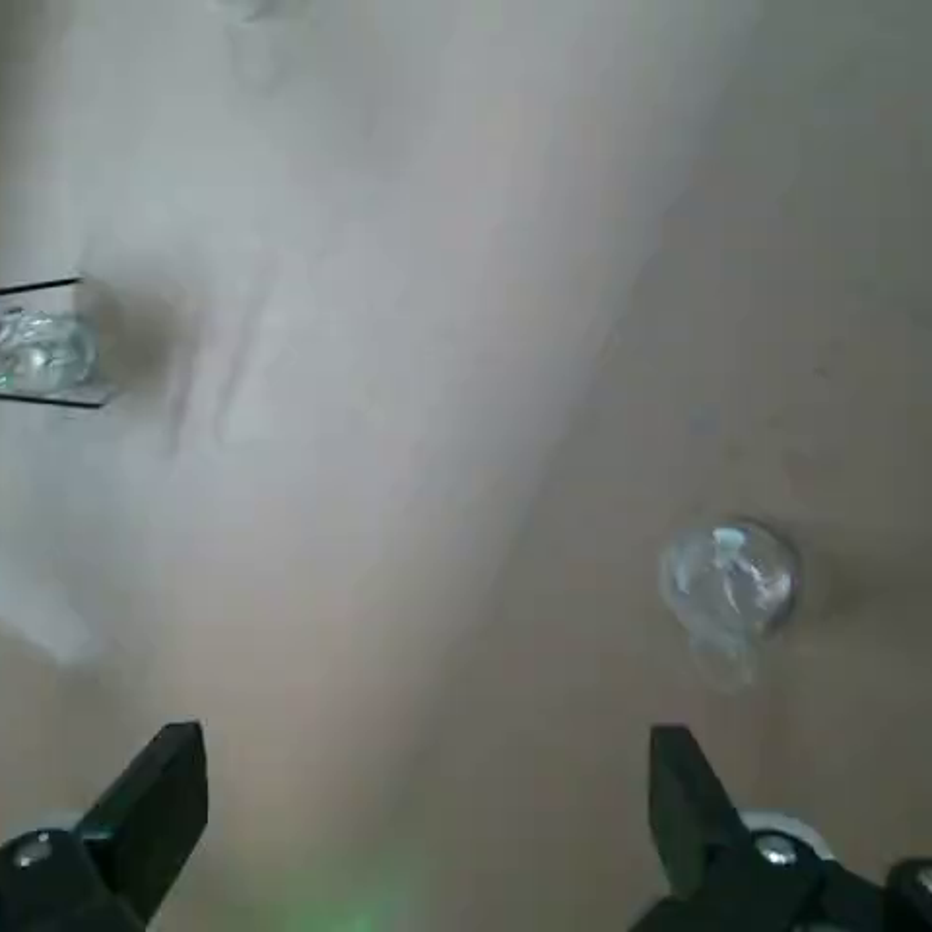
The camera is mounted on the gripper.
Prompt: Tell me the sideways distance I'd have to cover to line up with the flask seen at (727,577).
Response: right: 18.2 centimeters

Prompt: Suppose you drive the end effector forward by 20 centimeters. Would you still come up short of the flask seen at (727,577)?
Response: yes

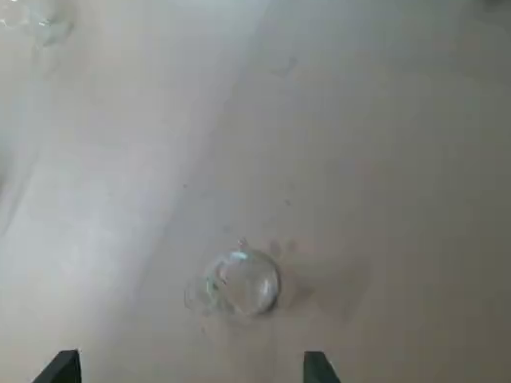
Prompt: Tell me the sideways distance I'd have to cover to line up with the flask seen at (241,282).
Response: right: 4.0 centimeters

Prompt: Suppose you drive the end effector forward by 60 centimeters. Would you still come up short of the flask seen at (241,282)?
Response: no

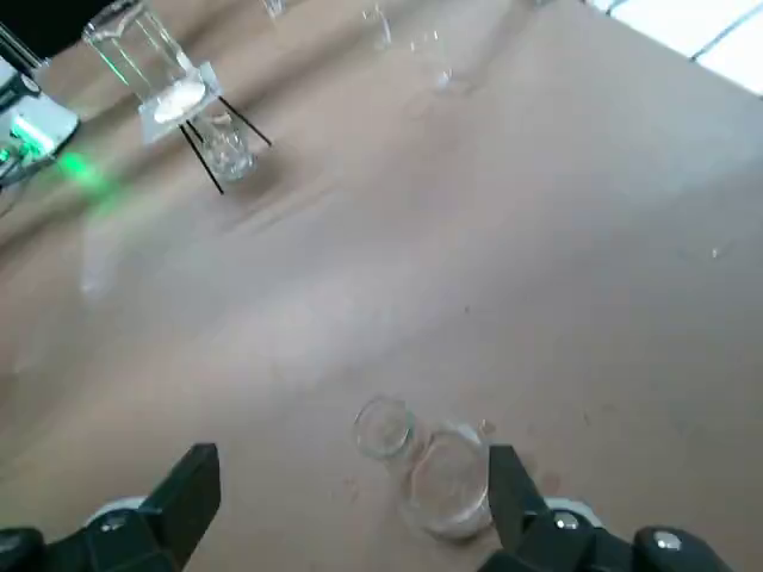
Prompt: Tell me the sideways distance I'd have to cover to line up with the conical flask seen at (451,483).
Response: right: 6.3 centimeters

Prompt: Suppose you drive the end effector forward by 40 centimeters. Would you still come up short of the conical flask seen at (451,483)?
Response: no

